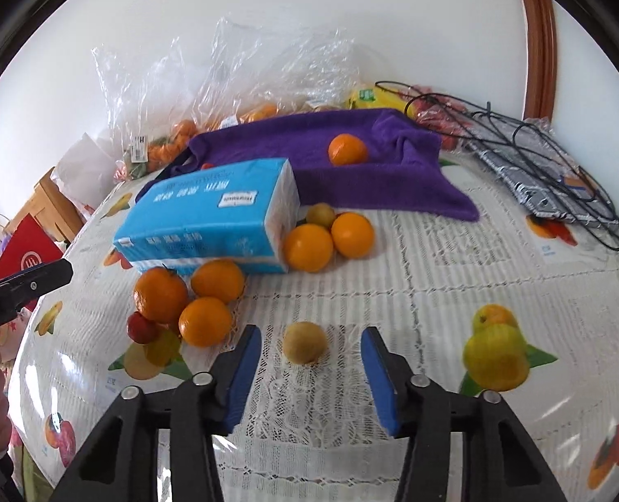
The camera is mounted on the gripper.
Input: what is distance of the small yellow fruit seen at (304, 342) to the camera
Output: 13.1 centimeters
Input: what is distance of the counter seen at (448, 276) to the camera
Output: 16.5 centimeters
Input: what is distance of the blue tissue pack seen at (210, 218) to the camera
Output: 16.0 centimeters
Input: what is distance of the surface at (330, 209) to the camera
Output: 20.6 centimeters
Input: what is distance of the surface at (315, 146) to the camera
Output: 33.9 centimeters
Input: what is distance of the surface at (252, 271) to the camera
Output: 18.9 centimeters
Input: depth from camera for the surface at (154, 135)
Output: 39.7 centimeters
